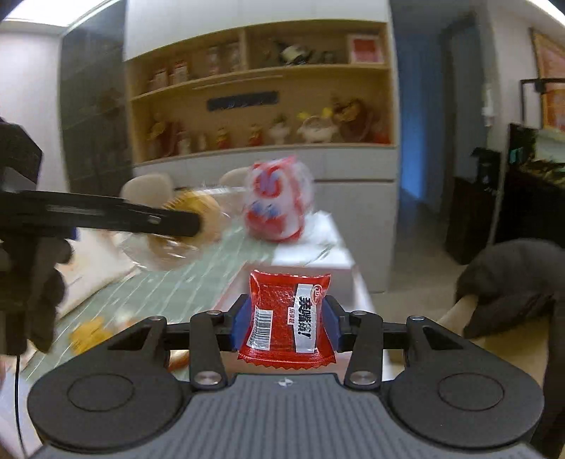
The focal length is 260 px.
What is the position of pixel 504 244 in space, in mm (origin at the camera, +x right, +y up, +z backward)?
(486, -14, -435)

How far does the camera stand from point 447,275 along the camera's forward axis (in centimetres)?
178.8

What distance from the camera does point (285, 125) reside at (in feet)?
5.15

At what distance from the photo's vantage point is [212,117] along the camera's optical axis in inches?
63.43

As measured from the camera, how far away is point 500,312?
35.2cm

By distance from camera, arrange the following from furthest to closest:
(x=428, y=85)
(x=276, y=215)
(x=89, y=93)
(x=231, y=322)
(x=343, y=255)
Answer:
1. (x=428, y=85)
2. (x=89, y=93)
3. (x=276, y=215)
4. (x=343, y=255)
5. (x=231, y=322)

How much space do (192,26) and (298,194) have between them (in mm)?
1444

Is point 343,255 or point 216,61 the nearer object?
point 343,255

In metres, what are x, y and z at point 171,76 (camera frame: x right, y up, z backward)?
(-0.804, 1.148, -1.474)

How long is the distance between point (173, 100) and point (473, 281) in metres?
1.97

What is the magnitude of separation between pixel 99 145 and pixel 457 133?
11.067 feet

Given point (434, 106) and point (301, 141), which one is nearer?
point (301, 141)

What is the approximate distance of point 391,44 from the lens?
1.08 m

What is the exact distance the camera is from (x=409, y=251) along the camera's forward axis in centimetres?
218.0

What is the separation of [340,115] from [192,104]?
3.323 ft

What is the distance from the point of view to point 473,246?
1839mm

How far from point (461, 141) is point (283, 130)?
6.640 feet

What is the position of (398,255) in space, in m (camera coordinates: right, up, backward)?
(0.980, -0.147, -2.128)

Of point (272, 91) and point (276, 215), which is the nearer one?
point (276, 215)

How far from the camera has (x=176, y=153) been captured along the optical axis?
5.415ft

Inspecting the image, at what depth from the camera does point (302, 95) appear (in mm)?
1508

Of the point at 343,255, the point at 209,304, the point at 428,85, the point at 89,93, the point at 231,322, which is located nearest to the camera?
the point at 231,322

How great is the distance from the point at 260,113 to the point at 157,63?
2.962 feet
